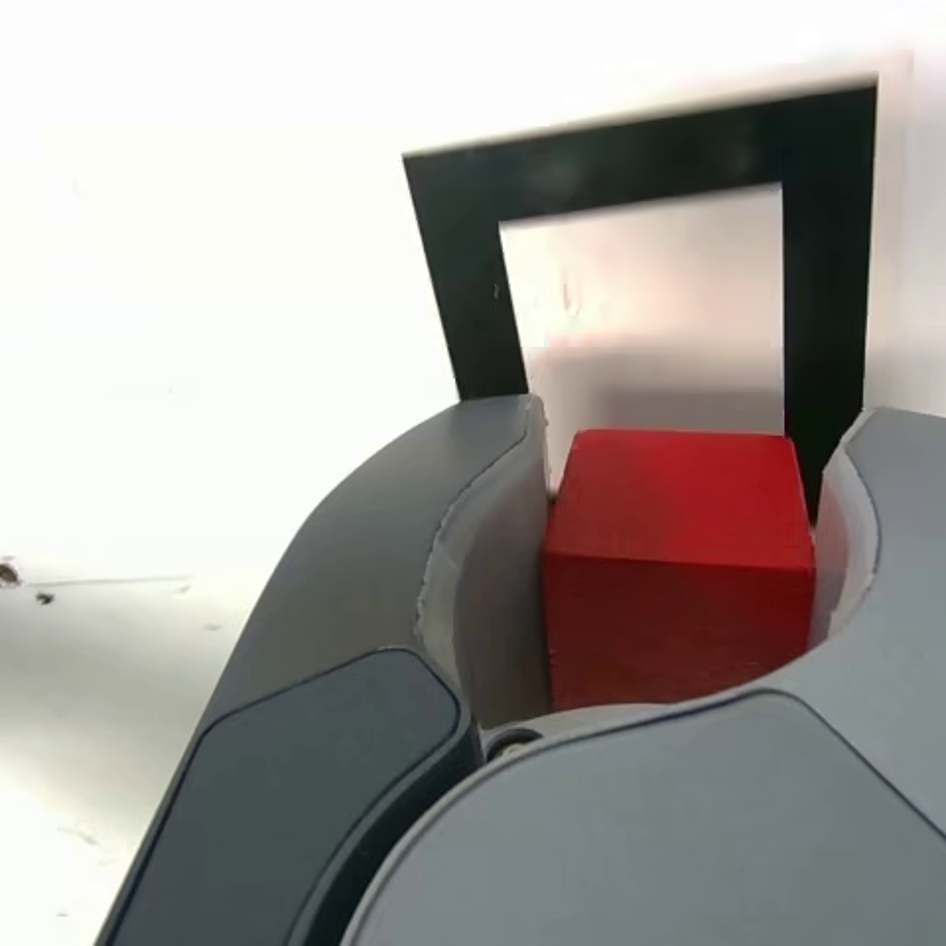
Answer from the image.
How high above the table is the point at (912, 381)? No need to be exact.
0 mm
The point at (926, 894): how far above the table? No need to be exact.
142 mm
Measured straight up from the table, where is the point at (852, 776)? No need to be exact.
133 mm
